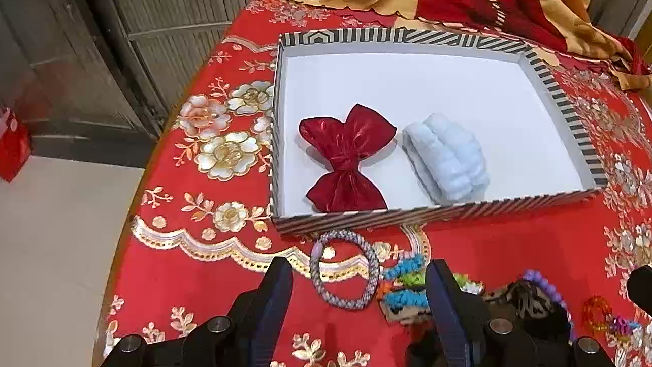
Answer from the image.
Query: Counting objects from the left edge of the photo, would the shiny red satin bow be counted before the fluffy pale-blue scrunchie?
Result: Yes
Query: Spin the picture a full turn in its own plane. Which side of the fluffy pale-blue scrunchie is the shiny red satin bow on then, left or right?
Result: Left
